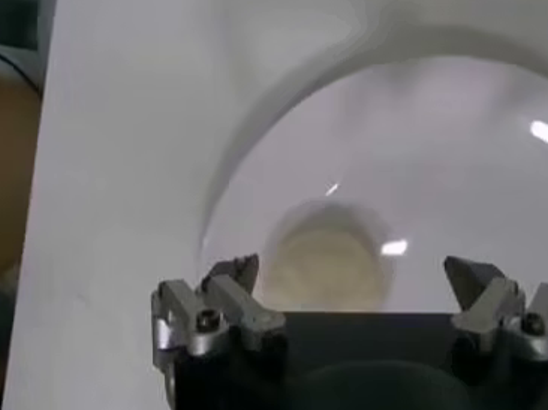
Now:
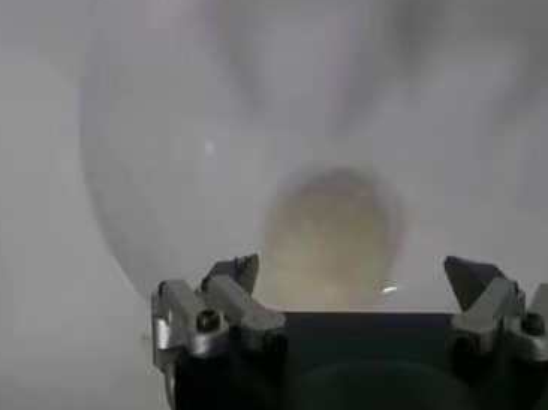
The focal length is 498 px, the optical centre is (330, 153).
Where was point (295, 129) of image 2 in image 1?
[379, 296]
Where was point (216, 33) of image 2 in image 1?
[305, 220]
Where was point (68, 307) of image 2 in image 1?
out of view
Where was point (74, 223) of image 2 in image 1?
hidden
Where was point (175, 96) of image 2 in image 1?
[273, 277]
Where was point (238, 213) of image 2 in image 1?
hidden
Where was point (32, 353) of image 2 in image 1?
out of view
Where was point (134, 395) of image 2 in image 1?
out of view
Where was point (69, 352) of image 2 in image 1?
out of view
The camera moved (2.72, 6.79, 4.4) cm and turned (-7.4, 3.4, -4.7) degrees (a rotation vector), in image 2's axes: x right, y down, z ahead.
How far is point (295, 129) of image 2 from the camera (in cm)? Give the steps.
Match in image 1: (379, 296)
Lens distortion: small
Without the rotation = (379, 296) rotated by (7.4, -3.4, 4.7) degrees = (339, 230)
Parallax in y = 230 - 129 = 101 px
Pixels from centre = 230 - 153 = 77 px
Depth = (focal length · move down - pixels from centre · move ahead) / parallax = (498 · 6.79 - 77 · 4.4) / 101 = (3381.42 - 338.8) / 101 = 3042.62 / 101 = 30.1 cm
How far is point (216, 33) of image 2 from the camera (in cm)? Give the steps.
Match in image 1: (305, 220)
Lens distortion: small
Without the rotation = (305, 220) rotated by (7.4, -3.4, 4.7) degrees = (273, 152)
Parallax in y = 152 - 33 = 119 px
Pixels from centre = 152 - 153 = -1 px
Depth = (focal length · move down - pixels from centre · move ahead) / parallax = (498 · 6.79 - (-1) · 4.4) / 119 = (3381.42 - (-4.4)) / 119 = 3385.82 / 119 = 28.5 cm
